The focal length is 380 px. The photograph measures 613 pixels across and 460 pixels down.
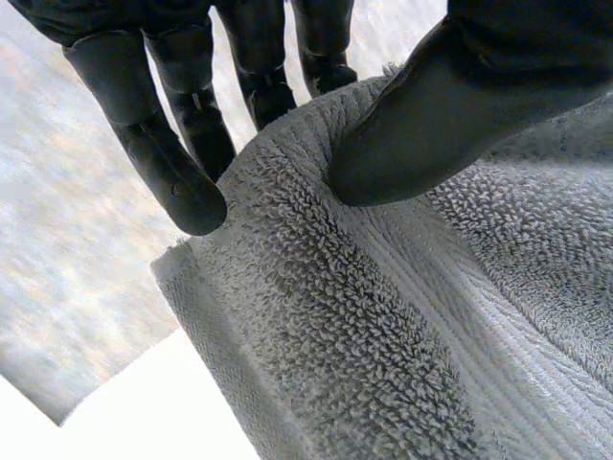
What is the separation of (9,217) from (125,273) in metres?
0.164

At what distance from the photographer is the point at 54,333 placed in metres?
0.542

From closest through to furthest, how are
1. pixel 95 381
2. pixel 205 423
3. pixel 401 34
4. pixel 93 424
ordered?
pixel 205 423 → pixel 93 424 → pixel 95 381 → pixel 401 34

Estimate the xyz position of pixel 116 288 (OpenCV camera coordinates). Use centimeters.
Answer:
(-28.8, 8.4, 56.4)

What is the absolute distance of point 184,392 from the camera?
1.446ft

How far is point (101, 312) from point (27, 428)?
167 millimetres

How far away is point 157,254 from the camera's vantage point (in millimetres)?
579

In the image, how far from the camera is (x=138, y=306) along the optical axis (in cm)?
58.0

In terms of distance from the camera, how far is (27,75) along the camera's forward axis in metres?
0.481

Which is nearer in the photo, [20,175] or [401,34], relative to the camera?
[20,175]

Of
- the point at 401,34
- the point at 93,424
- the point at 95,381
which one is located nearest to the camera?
the point at 93,424

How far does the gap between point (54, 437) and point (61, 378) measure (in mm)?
79

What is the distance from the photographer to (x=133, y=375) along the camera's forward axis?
0.551m

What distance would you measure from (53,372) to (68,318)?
84 mm

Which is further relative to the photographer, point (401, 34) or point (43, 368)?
point (401, 34)

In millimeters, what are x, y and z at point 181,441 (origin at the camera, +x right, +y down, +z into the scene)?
(-125, 206, 369)

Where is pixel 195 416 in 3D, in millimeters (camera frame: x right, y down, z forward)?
(-117, 192, 391)

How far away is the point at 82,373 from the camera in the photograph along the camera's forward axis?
565 millimetres

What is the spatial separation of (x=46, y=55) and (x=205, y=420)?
49.4cm

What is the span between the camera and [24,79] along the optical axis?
0.481 metres

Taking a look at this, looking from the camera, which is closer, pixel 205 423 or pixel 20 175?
pixel 205 423

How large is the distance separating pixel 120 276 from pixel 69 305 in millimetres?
79

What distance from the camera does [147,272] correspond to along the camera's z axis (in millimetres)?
578
